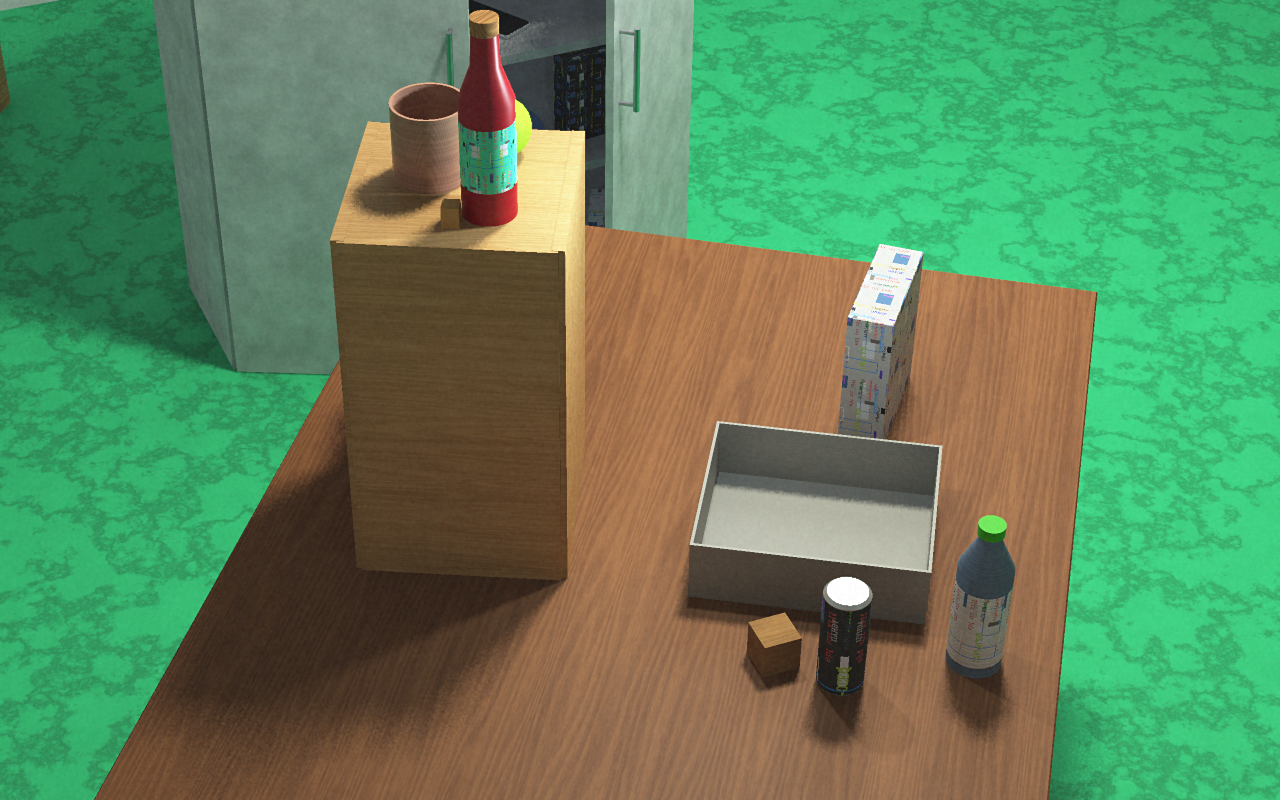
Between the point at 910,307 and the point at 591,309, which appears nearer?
the point at 910,307

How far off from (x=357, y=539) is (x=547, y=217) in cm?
47.0

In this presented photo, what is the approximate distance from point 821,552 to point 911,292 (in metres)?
0.363

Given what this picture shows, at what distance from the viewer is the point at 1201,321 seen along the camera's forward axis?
425.2cm

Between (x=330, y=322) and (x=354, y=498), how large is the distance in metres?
1.493

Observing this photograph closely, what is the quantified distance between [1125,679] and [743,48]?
210.9 centimetres

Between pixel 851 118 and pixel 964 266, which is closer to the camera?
pixel 964 266

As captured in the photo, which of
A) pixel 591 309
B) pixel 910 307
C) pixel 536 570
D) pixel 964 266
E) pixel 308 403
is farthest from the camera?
pixel 964 266

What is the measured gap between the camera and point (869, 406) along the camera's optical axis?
276.2 cm

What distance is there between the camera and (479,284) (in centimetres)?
235.6

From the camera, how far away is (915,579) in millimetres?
2510

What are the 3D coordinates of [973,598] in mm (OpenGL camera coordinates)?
(360, -214, -2412)

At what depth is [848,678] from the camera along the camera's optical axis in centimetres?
243.3

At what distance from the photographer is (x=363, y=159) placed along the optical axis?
8.103 feet

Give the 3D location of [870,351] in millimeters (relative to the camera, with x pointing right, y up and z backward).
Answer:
(280, 59, -2714)

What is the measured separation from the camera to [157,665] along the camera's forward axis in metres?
3.464

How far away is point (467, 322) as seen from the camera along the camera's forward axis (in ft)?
7.829
